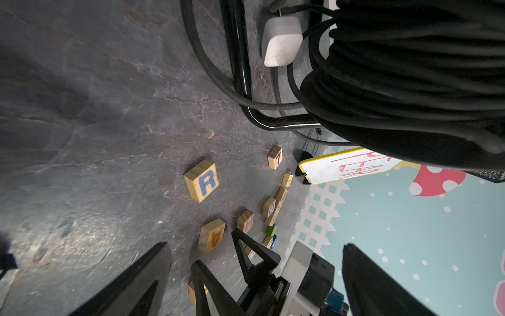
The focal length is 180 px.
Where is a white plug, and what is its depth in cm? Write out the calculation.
Position in the image: (283, 38)
Edges: (262, 42), (302, 40)
Size in pixels = √((302 - 262)² + (42 - 40)²) = 40 px
Real size ≈ 4.1 cm
Depth = focal length × real size / size in pixels = 180 × 4.1 / 40 = 18.4 cm
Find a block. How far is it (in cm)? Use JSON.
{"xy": [200, 178], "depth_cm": 17.0}
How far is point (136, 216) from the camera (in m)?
0.14
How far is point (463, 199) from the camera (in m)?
0.63
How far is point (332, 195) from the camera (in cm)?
81.0
